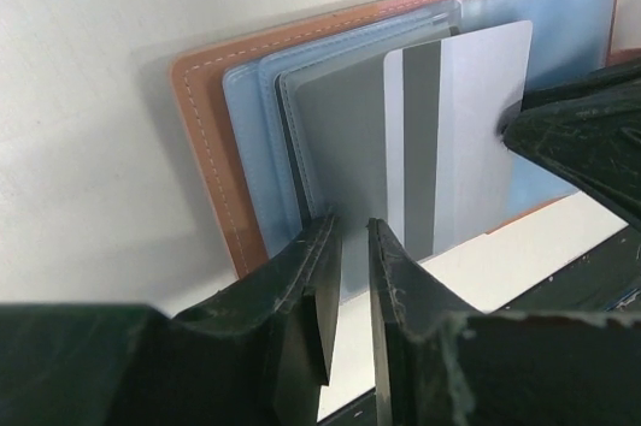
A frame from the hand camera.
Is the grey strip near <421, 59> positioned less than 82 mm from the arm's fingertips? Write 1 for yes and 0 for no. 1
